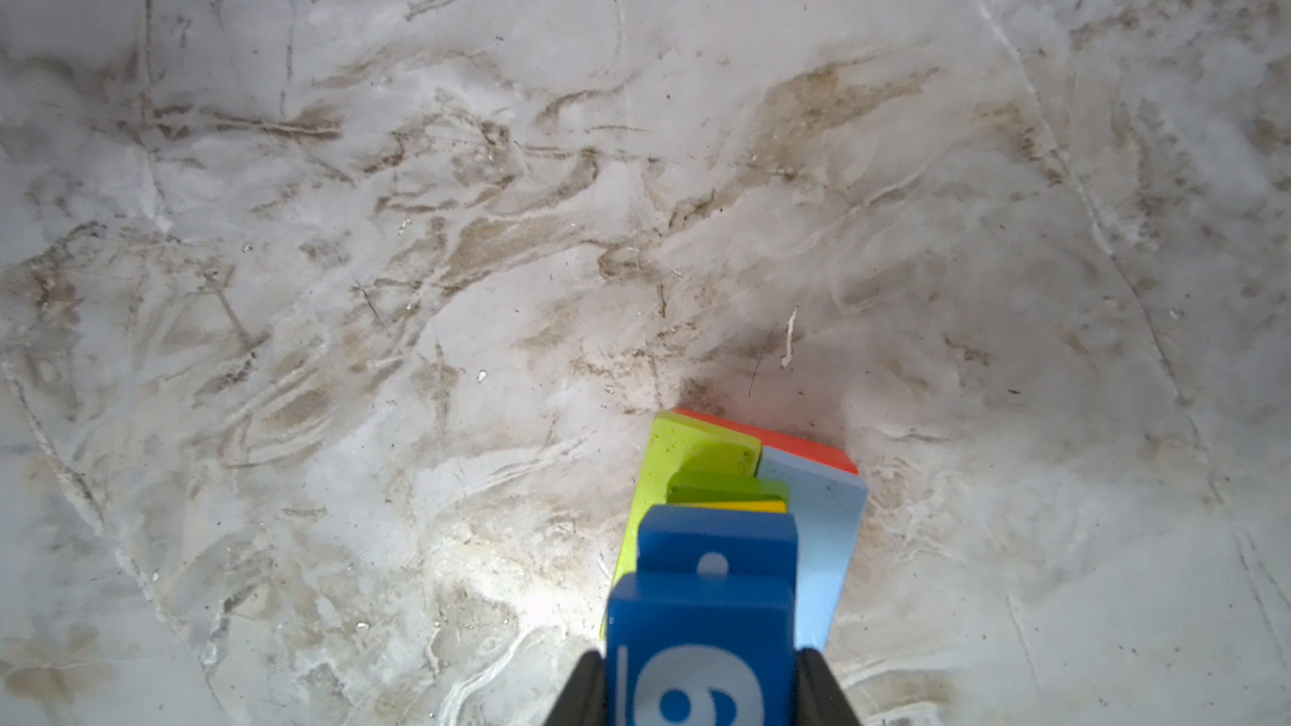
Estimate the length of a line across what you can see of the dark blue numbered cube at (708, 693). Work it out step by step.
True size ≈ 2.7 cm
Edge pixels: (609, 691), (792, 696)
Apparent size = √((792 - 609)² + (696 - 691)²) = 183 px
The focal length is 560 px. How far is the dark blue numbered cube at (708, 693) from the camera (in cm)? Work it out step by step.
Distance = focal length · true size / apparent size = 560 · 2.7 / 183 = 8.3 cm
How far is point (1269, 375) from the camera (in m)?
0.17
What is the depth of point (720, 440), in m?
0.15
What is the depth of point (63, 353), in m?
0.22
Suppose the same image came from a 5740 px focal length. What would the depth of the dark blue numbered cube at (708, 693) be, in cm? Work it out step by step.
Distance = focal length · true size / apparent size = 5740 · 2.7 / 183 = 84.7 cm
